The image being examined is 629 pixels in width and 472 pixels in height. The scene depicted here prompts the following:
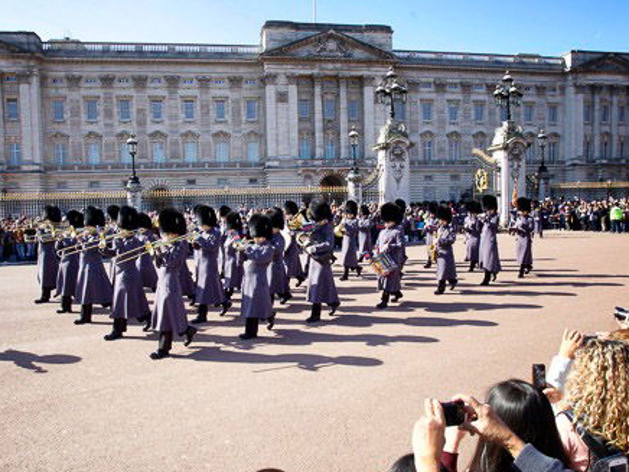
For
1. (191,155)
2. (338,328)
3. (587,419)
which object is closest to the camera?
(587,419)

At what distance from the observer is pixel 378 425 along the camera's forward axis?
16.5 ft

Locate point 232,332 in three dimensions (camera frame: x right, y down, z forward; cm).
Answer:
(-135, 160, 914)

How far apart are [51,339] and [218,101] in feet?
145

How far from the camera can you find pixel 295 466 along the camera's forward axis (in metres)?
4.26

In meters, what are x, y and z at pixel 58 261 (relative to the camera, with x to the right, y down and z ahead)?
(-5.58, 0.57, 12.04)

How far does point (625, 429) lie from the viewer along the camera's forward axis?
92.6 inches

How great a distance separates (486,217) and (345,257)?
12.6 ft

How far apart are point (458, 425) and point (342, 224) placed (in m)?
12.8

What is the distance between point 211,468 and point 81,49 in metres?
50.4

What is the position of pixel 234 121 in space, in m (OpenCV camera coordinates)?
(-7.31, -10.40, 50.53)

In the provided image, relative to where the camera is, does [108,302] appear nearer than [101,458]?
No

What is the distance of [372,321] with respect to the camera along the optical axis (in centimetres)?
953

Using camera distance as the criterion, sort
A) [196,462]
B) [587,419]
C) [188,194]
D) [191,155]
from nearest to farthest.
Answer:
[587,419] → [196,462] → [188,194] → [191,155]

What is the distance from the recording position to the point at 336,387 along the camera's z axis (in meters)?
6.09

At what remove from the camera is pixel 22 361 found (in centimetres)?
746

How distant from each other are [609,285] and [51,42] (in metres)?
49.0

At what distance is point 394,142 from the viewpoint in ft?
78.2

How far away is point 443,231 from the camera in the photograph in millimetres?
11907

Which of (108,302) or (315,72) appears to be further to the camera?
(315,72)

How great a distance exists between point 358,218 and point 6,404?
37.9 feet

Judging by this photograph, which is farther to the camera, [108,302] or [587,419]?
[108,302]

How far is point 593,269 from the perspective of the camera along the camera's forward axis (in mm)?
14836
